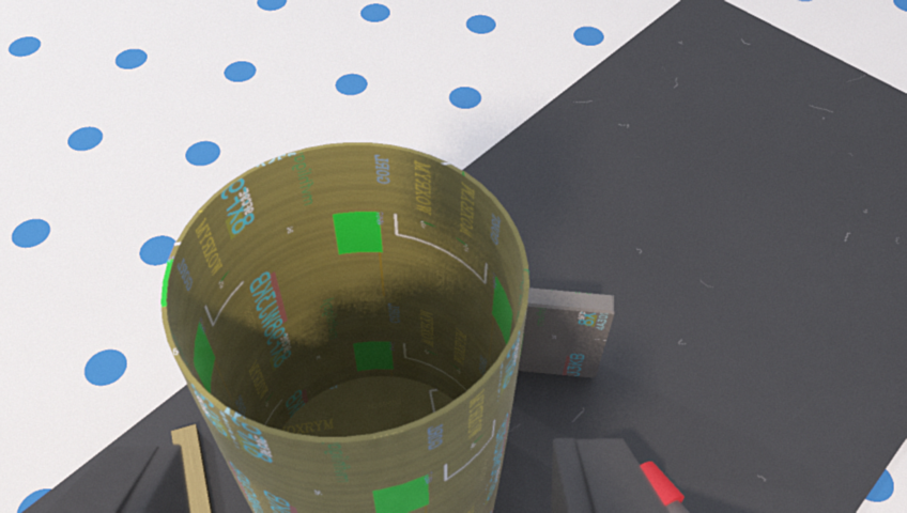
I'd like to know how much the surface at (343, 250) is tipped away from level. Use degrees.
90 degrees
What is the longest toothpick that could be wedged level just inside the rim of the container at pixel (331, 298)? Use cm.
8.0 cm
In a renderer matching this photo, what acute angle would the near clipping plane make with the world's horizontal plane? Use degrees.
37 degrees
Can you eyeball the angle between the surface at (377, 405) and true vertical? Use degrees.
90 degrees
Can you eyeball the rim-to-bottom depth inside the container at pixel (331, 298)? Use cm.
11.9 cm
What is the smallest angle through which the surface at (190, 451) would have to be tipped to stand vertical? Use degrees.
90 degrees
